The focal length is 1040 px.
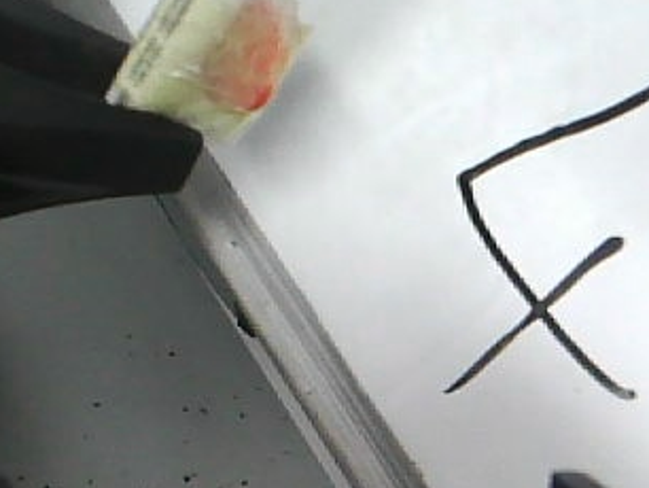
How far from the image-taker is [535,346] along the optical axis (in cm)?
26.7

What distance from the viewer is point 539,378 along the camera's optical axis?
0.877ft

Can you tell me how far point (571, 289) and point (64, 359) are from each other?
100.1cm

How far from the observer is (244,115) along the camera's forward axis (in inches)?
9.81

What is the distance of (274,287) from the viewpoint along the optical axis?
1.026 feet

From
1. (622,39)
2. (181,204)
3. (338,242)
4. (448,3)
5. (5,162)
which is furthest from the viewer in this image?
(181,204)

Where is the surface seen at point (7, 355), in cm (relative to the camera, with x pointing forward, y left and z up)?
(118.9, 36.7, -12.9)

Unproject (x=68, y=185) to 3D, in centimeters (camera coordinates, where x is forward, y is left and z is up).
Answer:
(24.2, 6.0, 1.4)

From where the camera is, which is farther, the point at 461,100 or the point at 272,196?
the point at 272,196

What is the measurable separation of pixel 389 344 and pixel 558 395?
51 mm

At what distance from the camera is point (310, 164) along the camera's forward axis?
0.304 metres

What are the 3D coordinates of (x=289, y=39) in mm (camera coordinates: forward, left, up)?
(237, 8, 47)

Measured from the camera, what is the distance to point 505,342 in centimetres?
27.2

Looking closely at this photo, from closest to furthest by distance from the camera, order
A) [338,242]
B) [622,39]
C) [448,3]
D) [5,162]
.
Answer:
[5,162] < [622,39] < [448,3] < [338,242]

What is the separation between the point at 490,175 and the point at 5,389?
100.8 centimetres

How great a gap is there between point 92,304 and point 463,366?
984mm

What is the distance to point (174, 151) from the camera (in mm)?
246

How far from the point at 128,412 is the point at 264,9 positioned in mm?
980

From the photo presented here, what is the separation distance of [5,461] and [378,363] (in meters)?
0.950

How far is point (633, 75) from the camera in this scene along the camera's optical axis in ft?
0.814

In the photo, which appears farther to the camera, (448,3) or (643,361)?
(448,3)

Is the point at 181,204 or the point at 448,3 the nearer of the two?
the point at 448,3

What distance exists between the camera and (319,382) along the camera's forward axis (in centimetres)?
30.3
